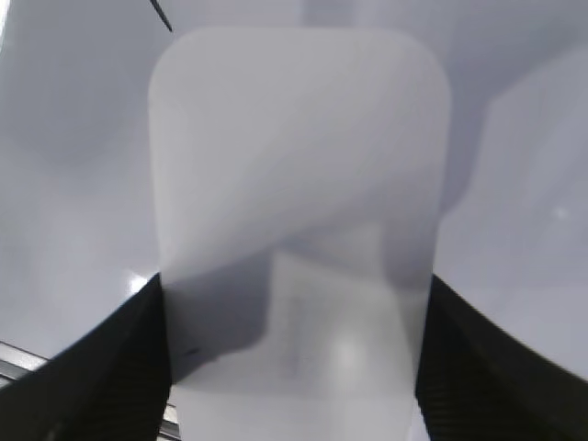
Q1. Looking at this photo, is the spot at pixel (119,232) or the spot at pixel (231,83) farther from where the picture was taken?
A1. The spot at pixel (119,232).

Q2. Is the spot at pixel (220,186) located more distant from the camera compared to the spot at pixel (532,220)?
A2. Nope.

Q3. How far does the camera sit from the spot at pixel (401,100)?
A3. 8.9 centimeters.

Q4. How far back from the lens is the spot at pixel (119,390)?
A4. 7.9 centimeters.

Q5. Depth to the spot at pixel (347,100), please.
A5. 8.9 centimeters.

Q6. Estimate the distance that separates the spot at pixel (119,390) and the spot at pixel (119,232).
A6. 13.9 centimeters.

